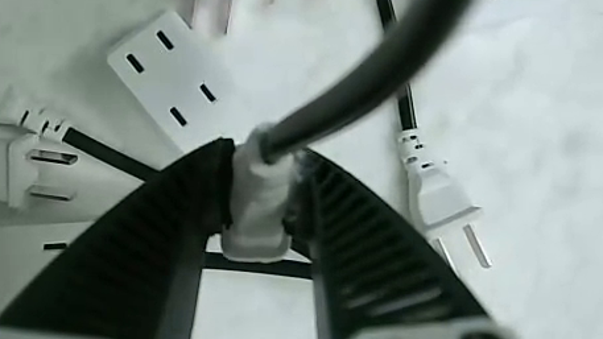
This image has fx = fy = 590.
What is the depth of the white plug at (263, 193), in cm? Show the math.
Actual size ≈ 1.3 cm
Endpoints: (232, 189), (292, 198)
Size in pixels = sqrt((292 - 232)^2 + (198 - 189)^2) = 61 px
Depth = focal length * actual size / size in pixels = 590 * 1.3 / 61 = 12.6 cm
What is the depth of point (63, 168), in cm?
19.8
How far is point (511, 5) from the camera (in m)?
0.20
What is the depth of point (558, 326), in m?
0.21
